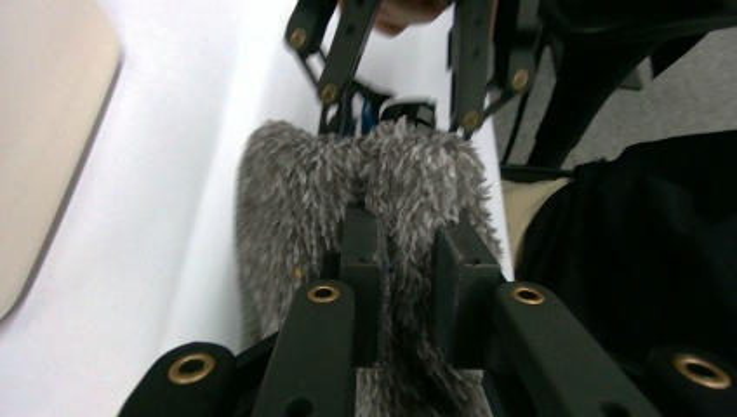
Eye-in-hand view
> Which one is closer up, pixel <197, 164> or pixel <159, 282>?
1. pixel <197, 164> 2. pixel <159, 282>
2
> Please tell me whether pixel <411, 238> or pixel <164, 40> is farther from the camera.
1. pixel <164, 40> 2. pixel <411, 238>
1
> Using depth, how far is pixel <197, 164> from pixel <159, 282>?
1. 0.187 meters 2. 0.088 meters
2
